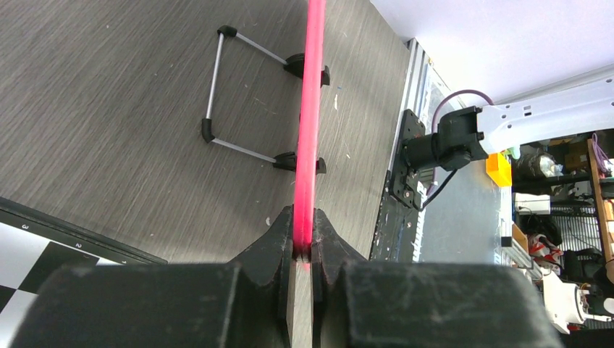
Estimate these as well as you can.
Input: quick check: pixel (271,251) or pixel (472,219) closer to cam?
Output: pixel (271,251)
